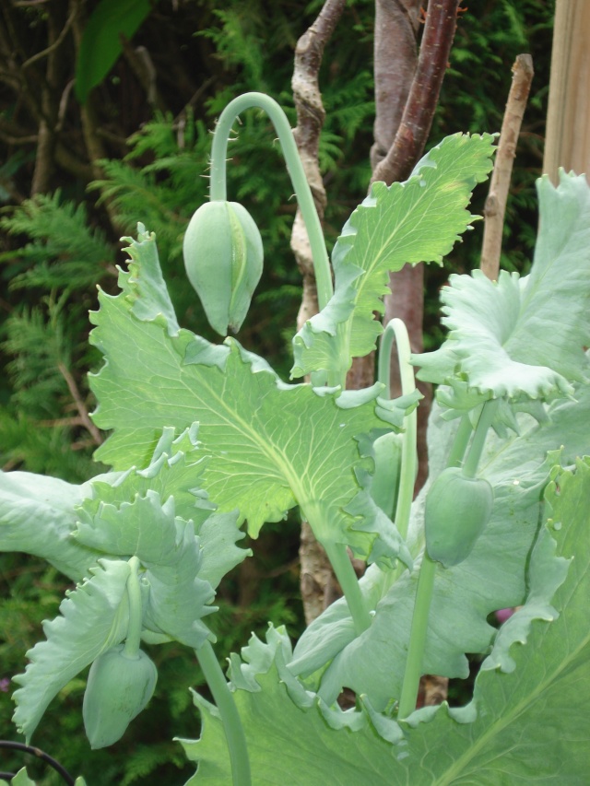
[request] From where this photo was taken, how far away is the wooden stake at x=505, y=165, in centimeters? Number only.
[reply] 46
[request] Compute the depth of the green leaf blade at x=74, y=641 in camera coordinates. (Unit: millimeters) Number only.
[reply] 294
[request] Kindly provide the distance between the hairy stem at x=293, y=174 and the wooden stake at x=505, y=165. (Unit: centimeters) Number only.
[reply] 13
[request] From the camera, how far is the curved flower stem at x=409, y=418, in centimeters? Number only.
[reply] 37
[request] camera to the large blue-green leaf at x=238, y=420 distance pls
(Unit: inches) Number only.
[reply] 13
